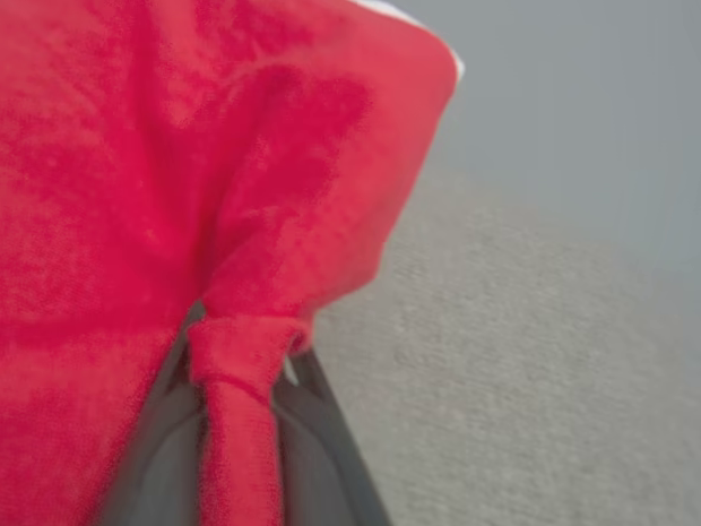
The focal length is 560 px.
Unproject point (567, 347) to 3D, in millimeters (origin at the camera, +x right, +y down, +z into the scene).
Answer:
(80, 32, 227)

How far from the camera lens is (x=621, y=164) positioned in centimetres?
56.5

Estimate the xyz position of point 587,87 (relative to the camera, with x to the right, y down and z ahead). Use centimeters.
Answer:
(19.4, -14.6, 50.7)

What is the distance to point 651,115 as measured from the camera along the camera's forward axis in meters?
0.528

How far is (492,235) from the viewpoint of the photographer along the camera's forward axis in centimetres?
25.0

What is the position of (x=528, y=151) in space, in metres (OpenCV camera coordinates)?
(0.160, -0.103, 0.553)

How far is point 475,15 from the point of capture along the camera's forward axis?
45.8cm

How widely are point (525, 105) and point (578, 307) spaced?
1.044 feet

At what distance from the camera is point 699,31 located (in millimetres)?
470

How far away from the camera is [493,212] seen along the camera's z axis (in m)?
0.263

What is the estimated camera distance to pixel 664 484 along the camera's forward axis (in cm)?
20.7

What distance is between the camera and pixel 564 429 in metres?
0.199

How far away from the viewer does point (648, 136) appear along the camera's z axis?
1.776 ft
